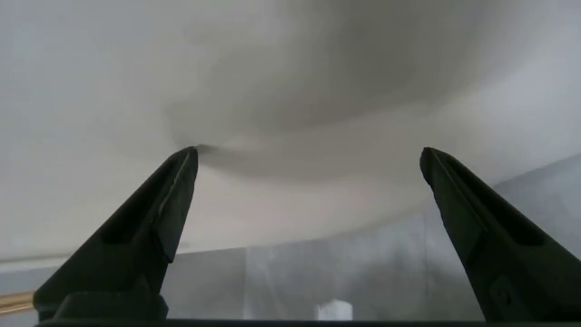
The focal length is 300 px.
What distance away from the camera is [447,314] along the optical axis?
1.897 feet

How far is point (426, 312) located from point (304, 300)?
1.057 ft

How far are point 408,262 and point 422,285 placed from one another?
5.0 cm

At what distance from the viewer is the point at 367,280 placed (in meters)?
0.699

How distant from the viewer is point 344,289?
2.410 ft

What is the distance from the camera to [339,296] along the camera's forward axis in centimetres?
74.2

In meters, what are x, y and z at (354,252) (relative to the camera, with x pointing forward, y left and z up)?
(0.730, -0.159, -0.221)

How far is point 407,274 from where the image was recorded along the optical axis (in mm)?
639

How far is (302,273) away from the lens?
82.1 cm

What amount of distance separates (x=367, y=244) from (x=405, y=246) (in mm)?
92

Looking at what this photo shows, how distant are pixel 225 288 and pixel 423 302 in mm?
538

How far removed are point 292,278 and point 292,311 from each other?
90mm

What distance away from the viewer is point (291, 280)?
0.842 meters

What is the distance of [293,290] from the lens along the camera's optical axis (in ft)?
2.751

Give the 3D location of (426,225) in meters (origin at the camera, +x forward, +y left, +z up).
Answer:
(0.626, -0.288, -0.134)

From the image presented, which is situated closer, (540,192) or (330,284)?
(540,192)

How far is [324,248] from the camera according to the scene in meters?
0.784

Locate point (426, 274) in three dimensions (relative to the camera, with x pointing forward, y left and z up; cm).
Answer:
(61.3, -28.3, -23.4)

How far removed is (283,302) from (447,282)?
0.457 meters
